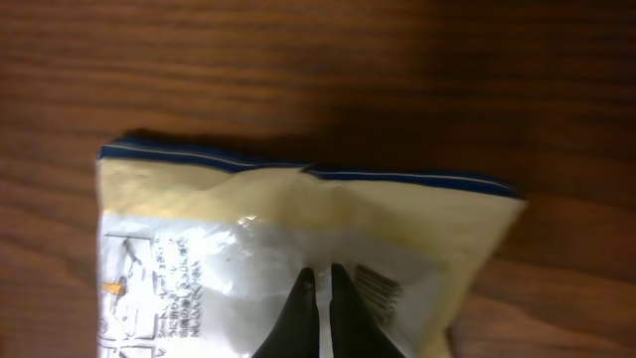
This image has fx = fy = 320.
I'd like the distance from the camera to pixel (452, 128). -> 113 millimetres
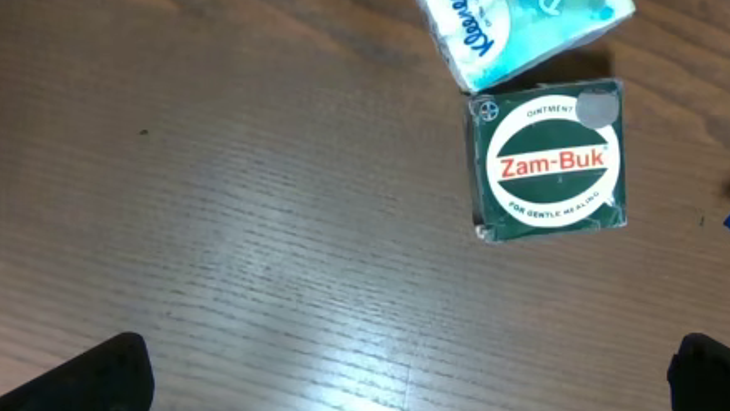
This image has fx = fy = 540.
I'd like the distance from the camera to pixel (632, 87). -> 232 millimetres
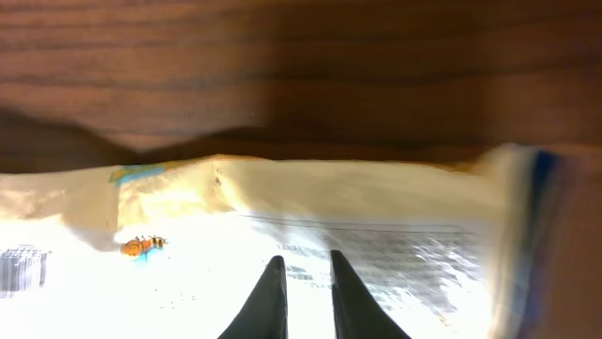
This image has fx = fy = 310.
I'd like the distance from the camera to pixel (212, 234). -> 125 millimetres
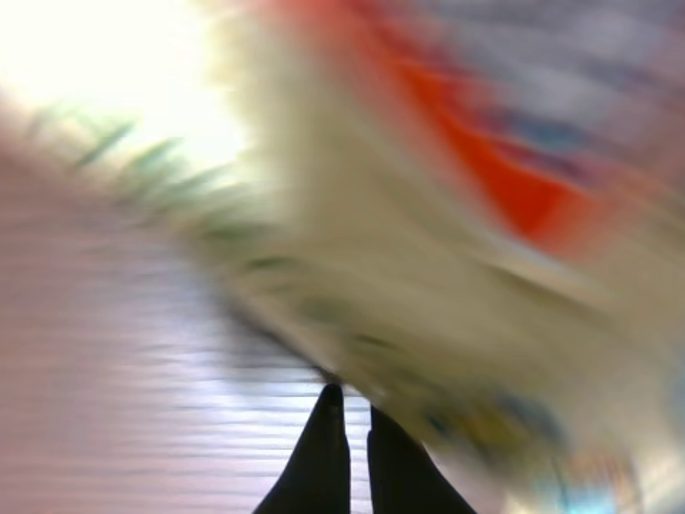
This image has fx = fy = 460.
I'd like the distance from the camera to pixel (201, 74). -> 83 millimetres
